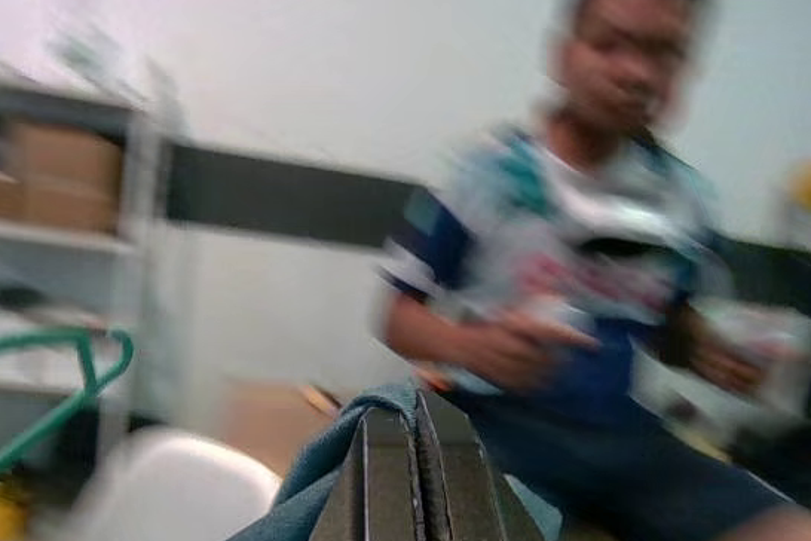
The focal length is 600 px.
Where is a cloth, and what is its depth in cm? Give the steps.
Position in the image: (523, 229)
Opposite edges: (450, 186), (665, 316)
Apparent size = √((665 − 450)² + (316 − 186)²) = 251 px
True size ≈ 37.3 cm
Distance = focal length × true size / apparent size = 600 × 37.3 / 251 = 89.2 cm
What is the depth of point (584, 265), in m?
0.853
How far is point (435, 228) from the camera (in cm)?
90.5
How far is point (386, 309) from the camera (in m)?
0.933
